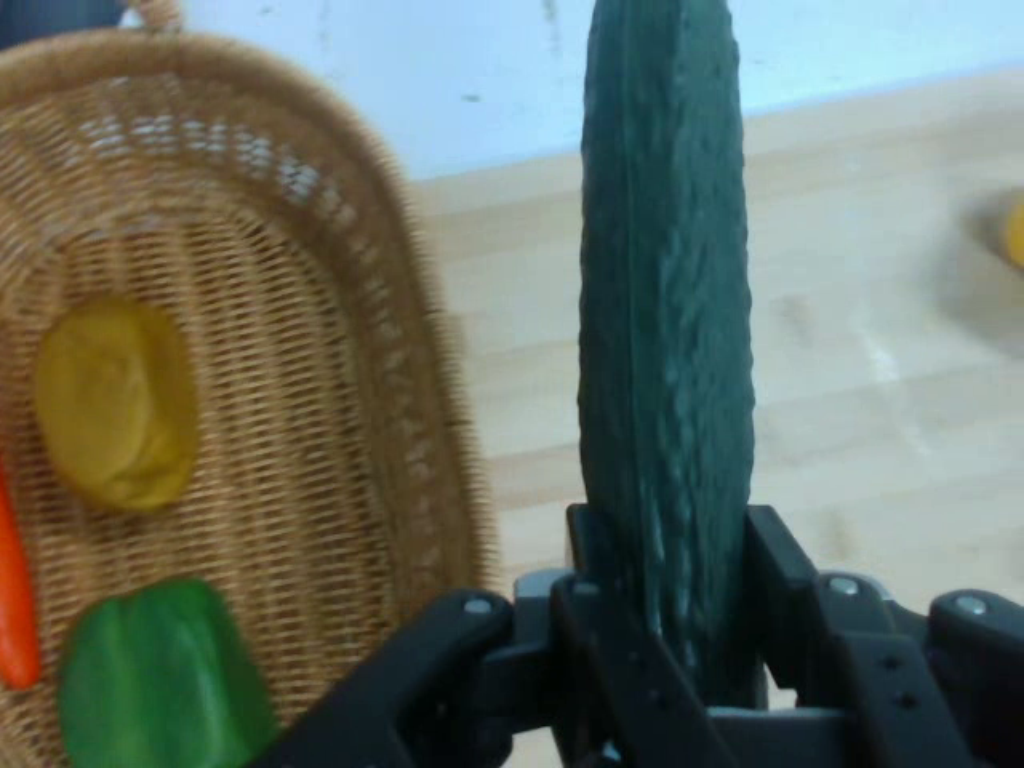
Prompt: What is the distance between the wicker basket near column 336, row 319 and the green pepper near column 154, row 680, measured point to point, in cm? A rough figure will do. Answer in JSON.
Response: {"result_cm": 17}

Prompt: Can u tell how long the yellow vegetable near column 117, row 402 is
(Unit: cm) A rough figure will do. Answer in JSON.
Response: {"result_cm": 8}

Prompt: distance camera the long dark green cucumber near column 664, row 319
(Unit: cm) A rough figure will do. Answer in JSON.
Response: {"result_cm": 16}

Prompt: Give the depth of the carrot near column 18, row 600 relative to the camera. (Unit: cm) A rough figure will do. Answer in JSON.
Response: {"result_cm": 39}

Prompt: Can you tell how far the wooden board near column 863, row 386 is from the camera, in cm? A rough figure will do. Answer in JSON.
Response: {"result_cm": 43}

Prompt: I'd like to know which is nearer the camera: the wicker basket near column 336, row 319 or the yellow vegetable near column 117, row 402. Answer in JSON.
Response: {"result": "yellow vegetable"}

